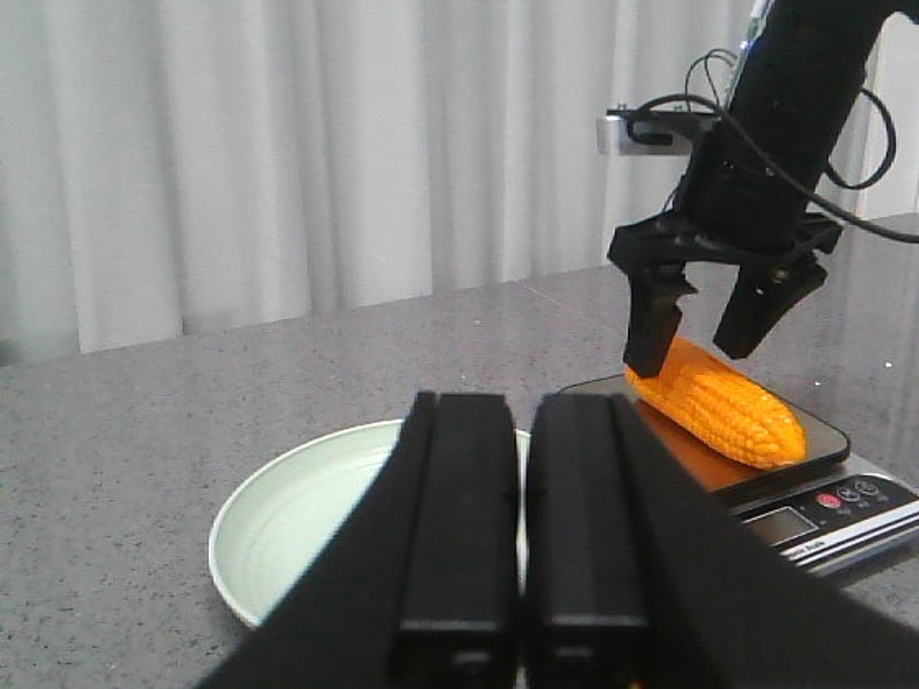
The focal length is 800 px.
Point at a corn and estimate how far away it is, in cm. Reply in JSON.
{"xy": [696, 390], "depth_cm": 45.7}
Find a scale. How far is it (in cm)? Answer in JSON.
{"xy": [827, 512], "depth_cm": 42.1}
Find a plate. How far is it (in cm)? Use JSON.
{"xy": [283, 513], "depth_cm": 44.5}
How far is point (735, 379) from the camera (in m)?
0.46
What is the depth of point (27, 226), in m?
0.66
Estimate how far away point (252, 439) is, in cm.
54.1
